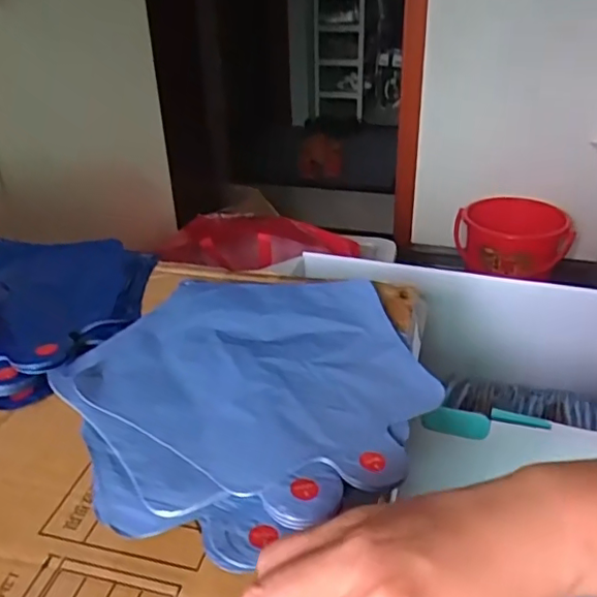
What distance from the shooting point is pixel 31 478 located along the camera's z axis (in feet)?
1.181

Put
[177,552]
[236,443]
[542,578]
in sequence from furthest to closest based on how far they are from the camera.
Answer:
[236,443], [177,552], [542,578]

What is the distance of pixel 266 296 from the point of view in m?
0.518

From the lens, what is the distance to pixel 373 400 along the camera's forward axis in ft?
1.320

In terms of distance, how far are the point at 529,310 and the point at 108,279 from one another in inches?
18.87

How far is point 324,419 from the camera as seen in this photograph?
382 millimetres

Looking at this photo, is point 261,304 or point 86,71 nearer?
point 261,304

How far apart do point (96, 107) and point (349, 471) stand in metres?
1.121

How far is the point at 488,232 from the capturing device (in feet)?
6.032

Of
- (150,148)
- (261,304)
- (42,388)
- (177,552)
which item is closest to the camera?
(177,552)

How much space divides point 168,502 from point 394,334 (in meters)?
0.211

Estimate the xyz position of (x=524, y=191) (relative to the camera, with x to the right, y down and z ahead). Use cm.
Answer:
(79.7, -37.7, 217.0)

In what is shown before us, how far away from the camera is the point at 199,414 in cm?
39.2

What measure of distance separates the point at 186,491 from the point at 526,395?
0.496 metres

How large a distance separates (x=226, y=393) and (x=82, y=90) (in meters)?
1.029

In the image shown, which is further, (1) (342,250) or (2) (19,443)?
(1) (342,250)

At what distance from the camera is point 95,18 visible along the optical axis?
1.121 m

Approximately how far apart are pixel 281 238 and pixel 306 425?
0.730 m

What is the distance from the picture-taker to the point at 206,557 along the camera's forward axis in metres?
0.311

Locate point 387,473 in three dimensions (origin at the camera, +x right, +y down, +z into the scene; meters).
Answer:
(0.050, 0.098, 0.346)

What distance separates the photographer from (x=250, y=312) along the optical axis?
1.641 feet

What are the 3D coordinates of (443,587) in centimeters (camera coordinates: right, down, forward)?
(5.2, 10.3, 21.9)

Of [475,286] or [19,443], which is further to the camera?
[475,286]
